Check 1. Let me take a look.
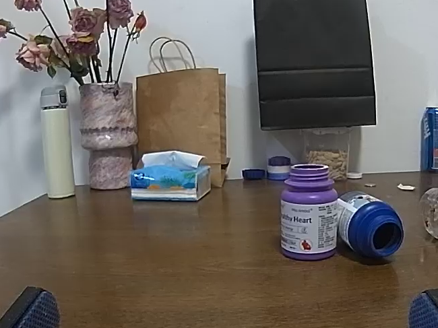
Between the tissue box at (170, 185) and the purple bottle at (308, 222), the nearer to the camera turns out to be the purple bottle.
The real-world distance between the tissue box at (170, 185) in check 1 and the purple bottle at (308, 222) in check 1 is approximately 385 millimeters.
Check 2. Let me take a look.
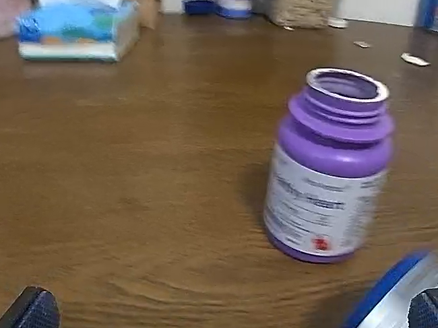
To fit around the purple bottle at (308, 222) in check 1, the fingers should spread 62 millimeters.
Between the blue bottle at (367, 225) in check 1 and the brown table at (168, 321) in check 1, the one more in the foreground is the brown table.
